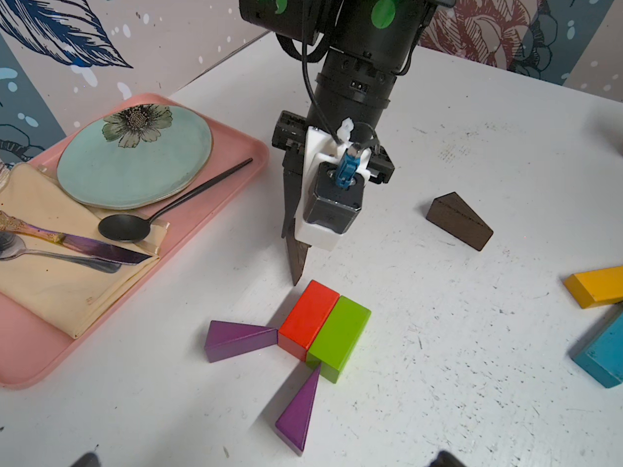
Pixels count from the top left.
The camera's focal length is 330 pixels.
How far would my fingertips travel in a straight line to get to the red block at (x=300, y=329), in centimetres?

Approximately 19.0 cm.

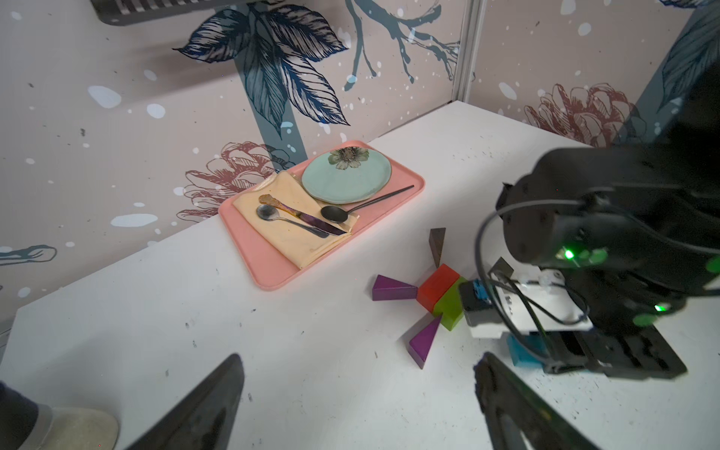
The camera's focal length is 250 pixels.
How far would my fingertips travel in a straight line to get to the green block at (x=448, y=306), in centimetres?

Approximately 26.7 cm.

